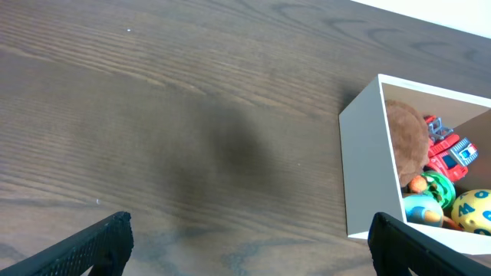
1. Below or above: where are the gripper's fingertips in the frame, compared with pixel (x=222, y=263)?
Above
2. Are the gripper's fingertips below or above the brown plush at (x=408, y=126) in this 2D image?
Below
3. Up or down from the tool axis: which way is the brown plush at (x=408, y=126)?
Down
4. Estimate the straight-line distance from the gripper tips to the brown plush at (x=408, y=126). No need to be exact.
~11 inches
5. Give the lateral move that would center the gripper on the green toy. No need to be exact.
Right by 10 inches
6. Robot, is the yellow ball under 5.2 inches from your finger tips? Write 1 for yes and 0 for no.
0
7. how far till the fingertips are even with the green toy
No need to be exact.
~7 inches
